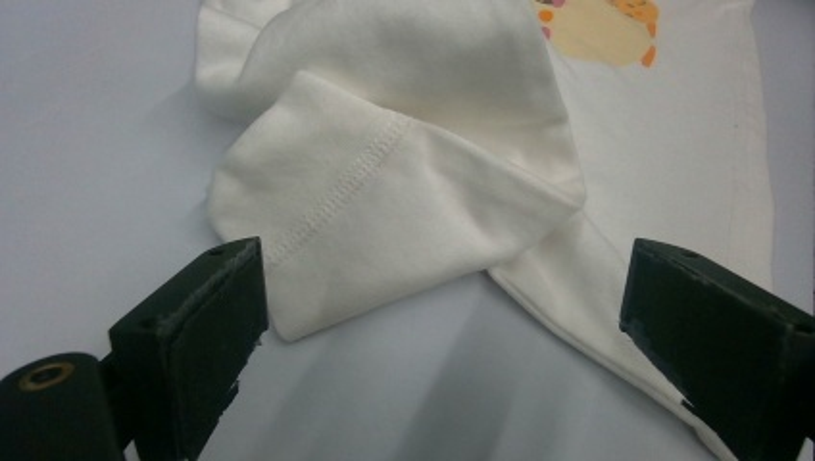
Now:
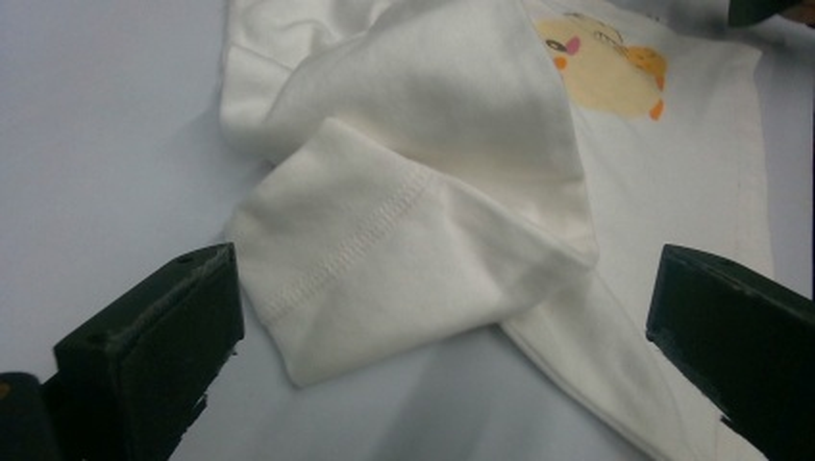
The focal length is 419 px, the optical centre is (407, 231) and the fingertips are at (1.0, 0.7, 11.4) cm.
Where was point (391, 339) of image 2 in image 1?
[376, 288]
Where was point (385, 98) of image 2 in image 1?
[356, 47]
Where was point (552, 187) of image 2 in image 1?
[535, 130]
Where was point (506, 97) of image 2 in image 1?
[478, 34]
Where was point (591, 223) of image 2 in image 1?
[577, 166]
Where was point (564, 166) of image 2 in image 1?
[545, 106]
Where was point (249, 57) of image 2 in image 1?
[220, 17]
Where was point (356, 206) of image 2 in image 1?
[334, 158]
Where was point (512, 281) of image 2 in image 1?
[497, 226]
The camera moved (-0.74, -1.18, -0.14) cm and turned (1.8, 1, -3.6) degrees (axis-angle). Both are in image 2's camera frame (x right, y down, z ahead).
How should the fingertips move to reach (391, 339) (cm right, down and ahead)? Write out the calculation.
In image 1: (376, 288)
Lens distortion: small
Corrected for the turn = (376, 288) rotated by (-1.8, -1, 3.6) degrees = (365, 299)
Shift in y = 299 − 339 = -40 px
Pixels from centre = 299 − 231 = 68 px
Depth = (focal length × move down − pixels from centre × move ahead) ÷ shift = (419 × (-1.18) − 68 × (-0.14)) ÷ (-40) = (-494.42 − (-9.52)) ÷ (-40) = -484.9 ÷ (-40) = 12.1 cm
Right of the camera = (x − centre x) × depth ÷ focal length = (391 − 407) × 12.1 ÷ 419 = -0.5 cm
Down from the camera = (y − centre y) × depth ÷ focal length = (339 − 231) × 12.1 ÷ 419 = 3.1 cm
Offset = (right, down, depth) − fingertips = (-0.5, 3.1, 12.1) − (1.0, 0.7, 11.4) = (-1.5, 2.4, 0.7) cm
Between the fingers? no
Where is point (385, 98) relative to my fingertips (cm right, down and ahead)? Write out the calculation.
In image 1: (356, 47)
Lens distortion: small
Corrected for the turn = (356, 47) rotated by (-1.8, -1, 3.6) degrees = (360, 59)
Shift in y = 59 − 98 = -39 px
Pixels from centre = 59 − 231 = -172 px
Depth = (focal length × move down − pixels from centre × move ahead) ÷ shift = (419 × (-1.18) − (-172) × (-0.14)) ÷ (-39) = (-494.42 − 24.08) ÷ (-39) = -518.5 ÷ (-39) = 13.3 cm
Right of the camera = (x − centre x) × depth ÷ focal length = (385 − 407) × 13.3 ÷ 419 = -0.7 cm
Down from the camera = (y − centre y) × depth ÷ focal length = (98 − 231) × 13.3 ÷ 419 = -4.2 cm
Offset = (right, down, depth) − fingertips = (-0.7, -4.2, 13.3) − (1.0, 0.7, 11.4) = (-1.7, -4.9, 1.9) cm
Between the fingers? no
